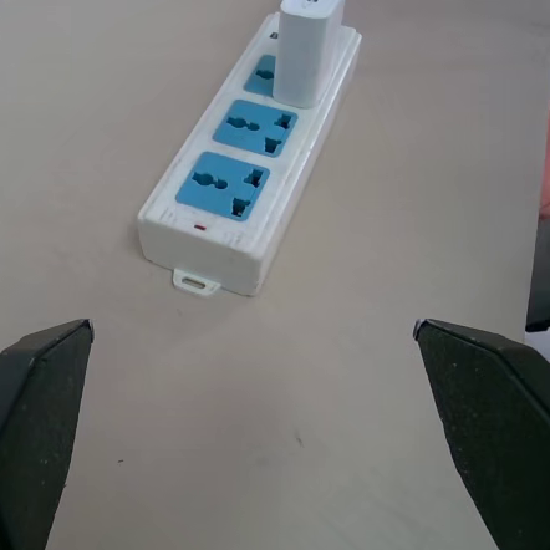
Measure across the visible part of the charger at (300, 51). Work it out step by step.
True span: about 2.3 cm
Edges: (277, 50), (329, 54)
Apparent span = sqrt((329 - 277)^2 + (54 - 50)^2) = 52 px
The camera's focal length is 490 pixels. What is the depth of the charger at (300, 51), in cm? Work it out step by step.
Depth = focal length * true span / apparent span = 490 * 2.3 / 52 = 21.7 cm
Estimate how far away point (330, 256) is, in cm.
23.4
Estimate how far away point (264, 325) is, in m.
0.216
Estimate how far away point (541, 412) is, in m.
0.065
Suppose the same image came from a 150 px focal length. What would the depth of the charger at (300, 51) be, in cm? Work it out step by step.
Depth = focal length * true span / apparent span = 150 * 2.3 / 52 = 6.6 cm
